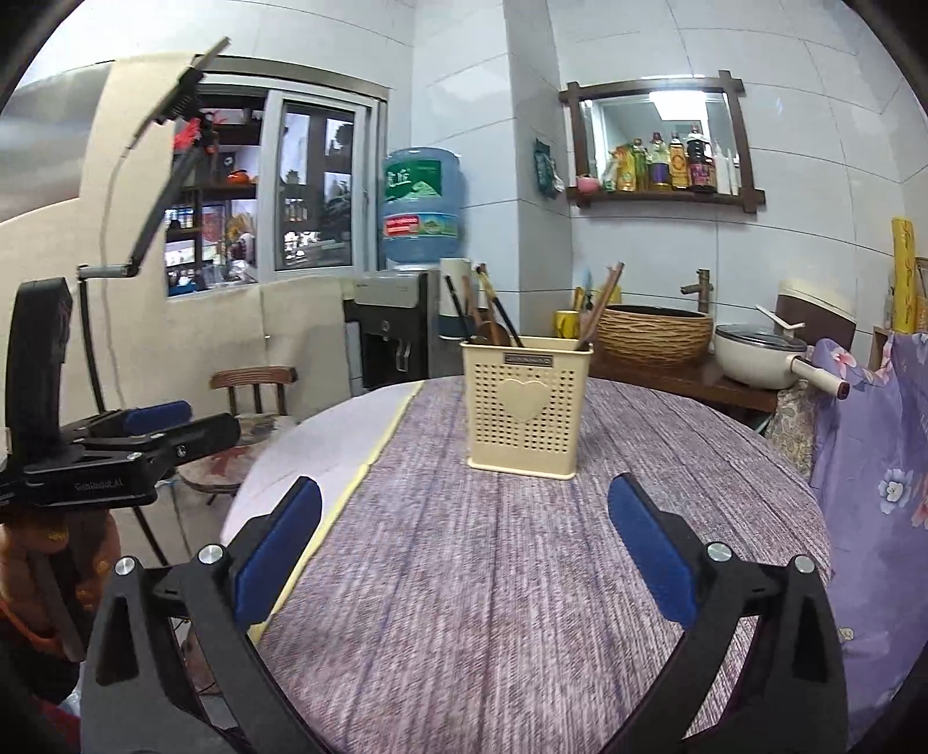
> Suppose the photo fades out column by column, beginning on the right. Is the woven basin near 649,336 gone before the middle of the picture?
Yes.
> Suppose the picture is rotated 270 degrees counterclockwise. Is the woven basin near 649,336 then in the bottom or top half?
Bottom.
